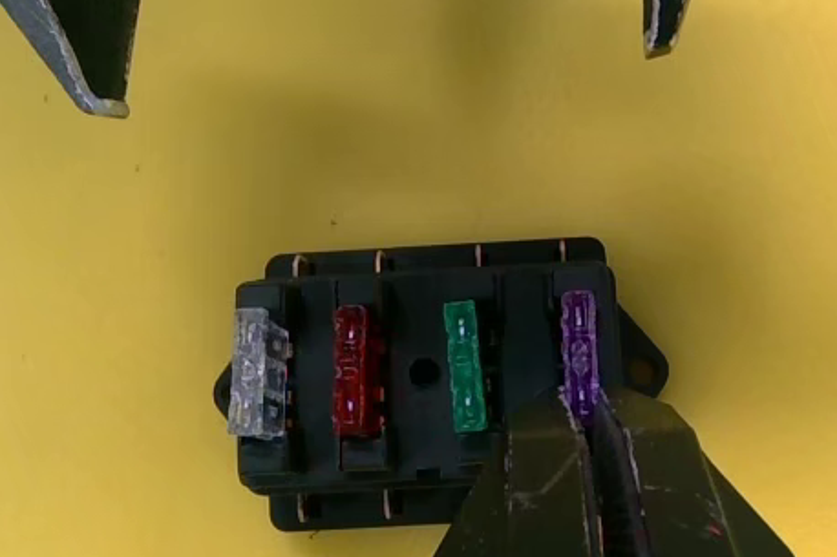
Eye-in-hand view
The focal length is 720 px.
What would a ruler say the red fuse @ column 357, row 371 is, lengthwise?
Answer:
2.0 cm
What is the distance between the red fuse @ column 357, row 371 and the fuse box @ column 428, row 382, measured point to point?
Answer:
1.3 cm
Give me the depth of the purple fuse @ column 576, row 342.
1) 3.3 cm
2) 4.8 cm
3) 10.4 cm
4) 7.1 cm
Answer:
3) 10.4 cm
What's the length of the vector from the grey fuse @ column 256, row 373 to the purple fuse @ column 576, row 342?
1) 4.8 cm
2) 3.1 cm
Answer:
1) 4.8 cm
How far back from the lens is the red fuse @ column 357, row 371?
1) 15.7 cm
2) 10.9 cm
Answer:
2) 10.9 cm
